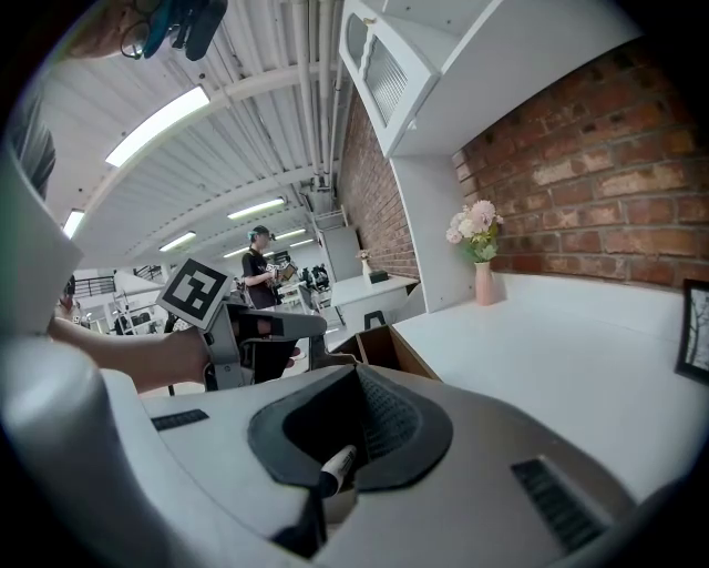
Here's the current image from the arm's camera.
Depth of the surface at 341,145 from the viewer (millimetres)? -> 2109 mm or so.
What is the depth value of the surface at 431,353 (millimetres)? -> I'd say 330 mm.
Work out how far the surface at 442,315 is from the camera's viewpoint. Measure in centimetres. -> Depth: 47.0 cm.
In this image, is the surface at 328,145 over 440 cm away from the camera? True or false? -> false
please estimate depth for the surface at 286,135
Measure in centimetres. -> I'd estimate 187.7 cm.
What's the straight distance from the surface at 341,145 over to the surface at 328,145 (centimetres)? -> Roughly 33.1 cm in a straight line.
